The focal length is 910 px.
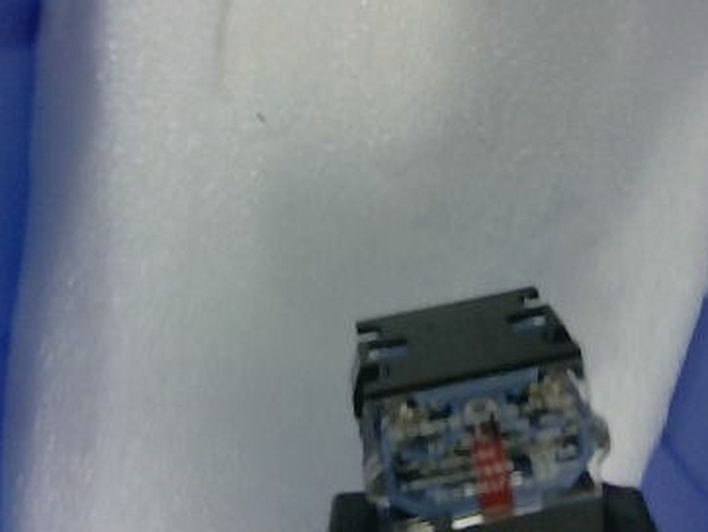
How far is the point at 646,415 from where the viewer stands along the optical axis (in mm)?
264

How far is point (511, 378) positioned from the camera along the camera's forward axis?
149 millimetres

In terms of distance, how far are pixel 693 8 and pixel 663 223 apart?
59mm

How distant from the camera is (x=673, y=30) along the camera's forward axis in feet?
0.763

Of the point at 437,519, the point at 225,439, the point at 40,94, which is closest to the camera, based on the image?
the point at 437,519

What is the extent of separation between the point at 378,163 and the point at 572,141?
0.173 feet

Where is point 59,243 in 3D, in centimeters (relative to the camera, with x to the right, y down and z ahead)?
(-7.6, -0.6, 23.9)

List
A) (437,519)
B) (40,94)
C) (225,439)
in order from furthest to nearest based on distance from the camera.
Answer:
(225,439)
(40,94)
(437,519)

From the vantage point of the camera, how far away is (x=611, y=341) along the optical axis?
0.843 feet

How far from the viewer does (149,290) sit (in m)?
0.244

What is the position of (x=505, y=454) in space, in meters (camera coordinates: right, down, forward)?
(0.024, 0.030, 0.145)

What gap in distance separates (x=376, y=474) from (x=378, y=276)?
0.335 ft

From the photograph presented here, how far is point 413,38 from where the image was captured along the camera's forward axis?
0.754 ft

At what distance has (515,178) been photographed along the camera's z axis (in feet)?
0.793

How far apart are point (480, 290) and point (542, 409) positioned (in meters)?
0.102

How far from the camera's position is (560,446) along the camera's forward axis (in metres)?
0.146

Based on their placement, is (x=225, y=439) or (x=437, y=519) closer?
(x=437, y=519)

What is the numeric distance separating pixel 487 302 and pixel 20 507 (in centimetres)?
15.2

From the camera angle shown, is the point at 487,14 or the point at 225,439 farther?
the point at 225,439

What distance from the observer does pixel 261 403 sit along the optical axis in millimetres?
252

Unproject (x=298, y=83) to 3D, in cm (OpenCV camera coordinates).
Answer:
(-1.4, -4.7, 23.2)

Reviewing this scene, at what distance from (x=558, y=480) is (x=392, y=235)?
11.0cm
